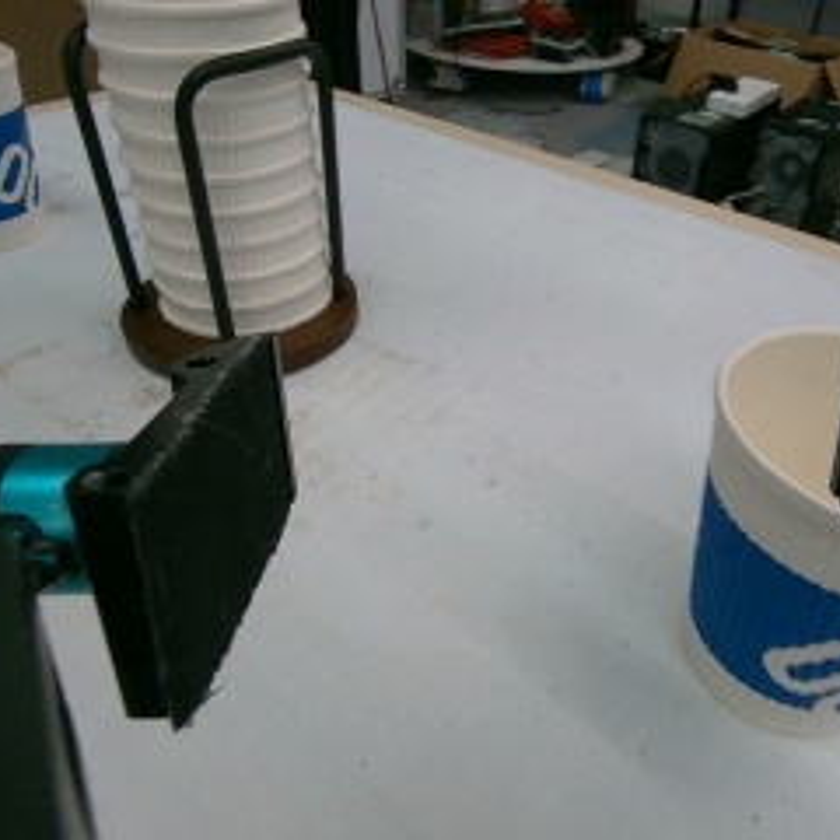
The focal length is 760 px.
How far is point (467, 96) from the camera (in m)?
2.85
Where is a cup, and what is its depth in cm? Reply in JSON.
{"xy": [810, 628], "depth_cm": 17.4}
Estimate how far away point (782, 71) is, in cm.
232.7
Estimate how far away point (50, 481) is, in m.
0.08
